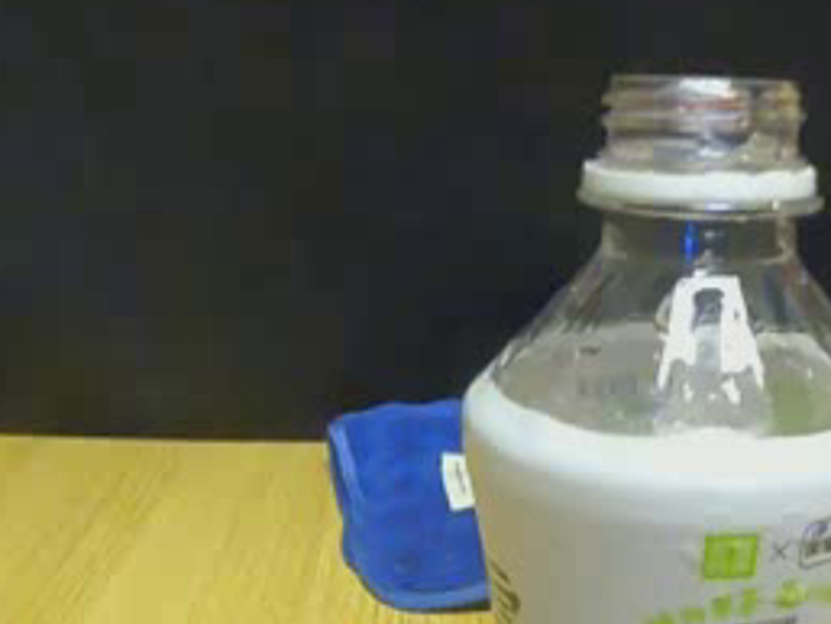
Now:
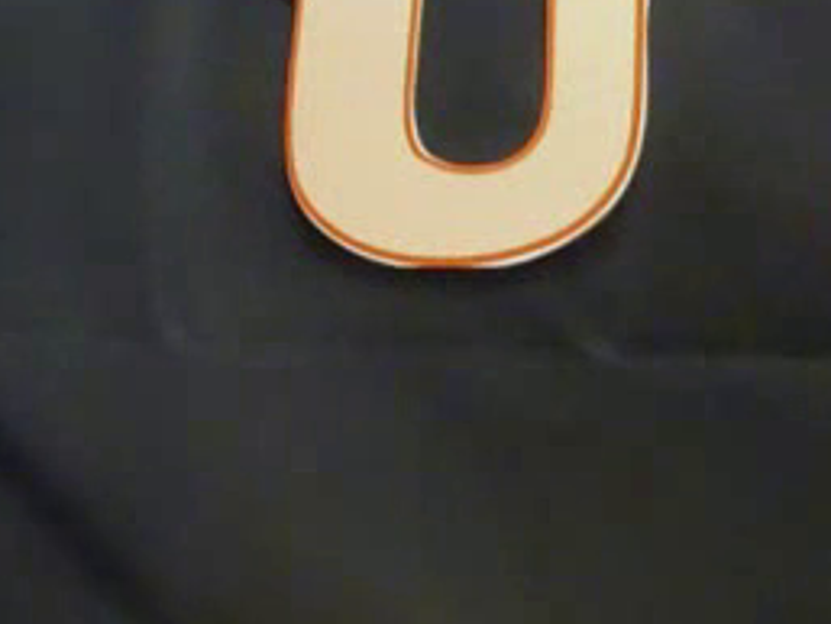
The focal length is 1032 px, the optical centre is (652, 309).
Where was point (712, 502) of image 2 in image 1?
[353, 92]
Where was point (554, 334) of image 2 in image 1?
out of view
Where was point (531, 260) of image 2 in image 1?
out of view
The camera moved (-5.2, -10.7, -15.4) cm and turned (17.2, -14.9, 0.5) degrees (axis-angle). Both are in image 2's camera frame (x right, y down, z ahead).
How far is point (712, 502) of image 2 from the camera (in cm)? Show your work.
In image 1: (353, 92)
Lens distortion: too large to triangulate
Estimated depth: about 62.9 cm
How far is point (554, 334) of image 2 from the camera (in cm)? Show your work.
In image 1: out of view, so can't triangulate
Estimated depth: about 63.6 cm
